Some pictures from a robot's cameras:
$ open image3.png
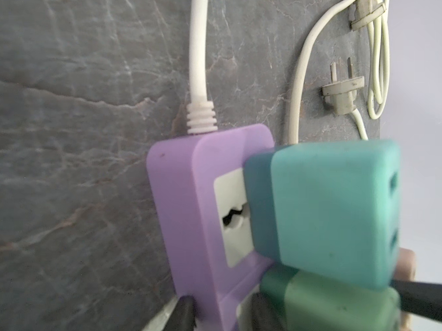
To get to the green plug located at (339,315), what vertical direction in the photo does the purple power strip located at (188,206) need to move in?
down
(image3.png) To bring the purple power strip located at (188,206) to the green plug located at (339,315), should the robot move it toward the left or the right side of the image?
right
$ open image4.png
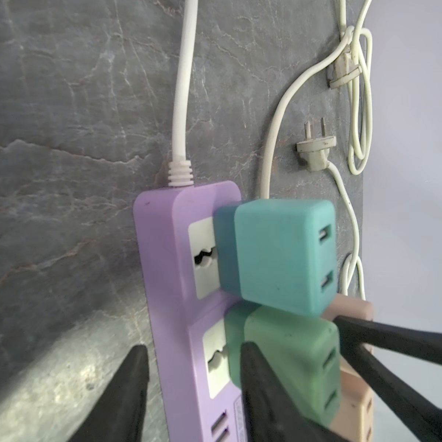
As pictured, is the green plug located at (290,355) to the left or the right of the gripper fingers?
right
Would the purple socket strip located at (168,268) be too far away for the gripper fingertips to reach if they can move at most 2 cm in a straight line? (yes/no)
Yes.
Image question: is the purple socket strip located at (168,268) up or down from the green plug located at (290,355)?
up
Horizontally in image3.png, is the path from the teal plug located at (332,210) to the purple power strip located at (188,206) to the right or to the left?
left
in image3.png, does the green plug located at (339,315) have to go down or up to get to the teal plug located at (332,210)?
up
